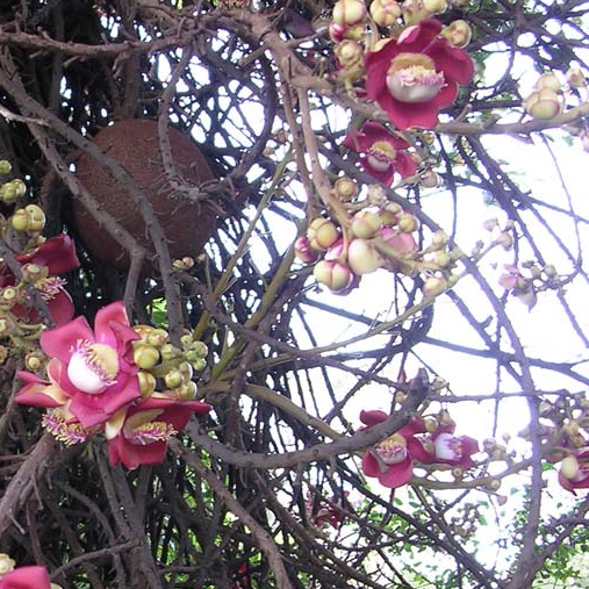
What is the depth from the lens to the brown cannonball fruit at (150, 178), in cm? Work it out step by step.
Edges: (124, 119), (124, 266)
Real size parallel to the image plane ≈ 13.0 cm
Apparent size = 266 − 119 = 147 px
Focal length ≈ 1150 px
Distance = focal length × real size ÷ apparent size = 1150 × 13.0 ÷ 147 = 101.7 cm
